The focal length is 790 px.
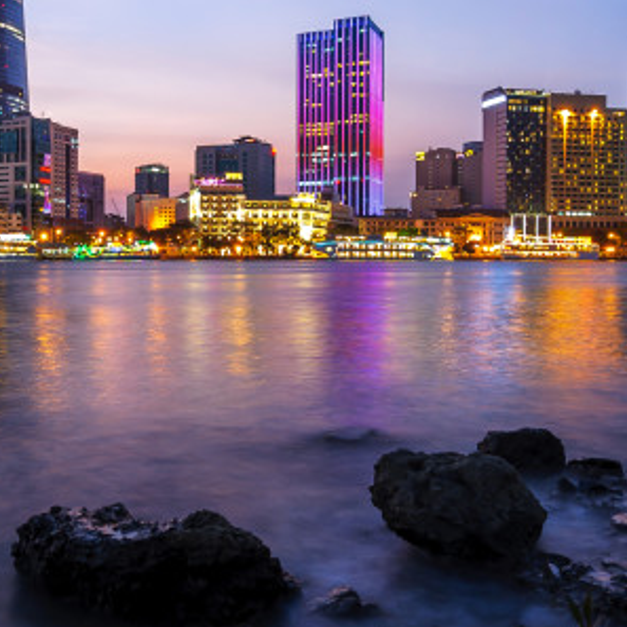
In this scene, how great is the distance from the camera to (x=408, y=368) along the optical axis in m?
26.1

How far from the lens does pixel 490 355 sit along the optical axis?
29.7m

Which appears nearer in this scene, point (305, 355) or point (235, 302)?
point (305, 355)

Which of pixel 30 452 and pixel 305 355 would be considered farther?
pixel 305 355

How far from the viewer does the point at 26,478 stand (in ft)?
37.9

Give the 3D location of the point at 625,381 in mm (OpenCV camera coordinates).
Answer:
(8456, 1798, 23817)

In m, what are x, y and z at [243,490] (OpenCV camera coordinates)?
(-1.05, 2.51, 11.39)

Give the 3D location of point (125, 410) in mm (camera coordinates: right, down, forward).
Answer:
(-4231, 2162, 17274)

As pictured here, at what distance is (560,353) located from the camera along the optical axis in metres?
30.4

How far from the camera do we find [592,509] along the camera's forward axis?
423 inches

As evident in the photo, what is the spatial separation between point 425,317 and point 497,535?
39587 mm

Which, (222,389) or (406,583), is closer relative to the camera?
(406,583)

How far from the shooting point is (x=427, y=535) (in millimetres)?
8699

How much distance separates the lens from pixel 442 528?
861cm

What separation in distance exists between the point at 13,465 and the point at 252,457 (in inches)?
155

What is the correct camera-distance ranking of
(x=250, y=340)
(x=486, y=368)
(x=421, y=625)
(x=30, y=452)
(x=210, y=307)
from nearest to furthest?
(x=421, y=625)
(x=30, y=452)
(x=486, y=368)
(x=250, y=340)
(x=210, y=307)

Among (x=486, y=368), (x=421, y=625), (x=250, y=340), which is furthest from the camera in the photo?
(x=250, y=340)

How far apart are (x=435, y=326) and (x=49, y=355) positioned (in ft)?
71.7

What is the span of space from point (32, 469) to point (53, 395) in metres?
7.03

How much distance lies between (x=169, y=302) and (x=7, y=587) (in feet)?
169

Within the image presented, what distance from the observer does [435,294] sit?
248 feet

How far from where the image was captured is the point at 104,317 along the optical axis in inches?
1719

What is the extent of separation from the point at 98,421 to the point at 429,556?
9200 millimetres
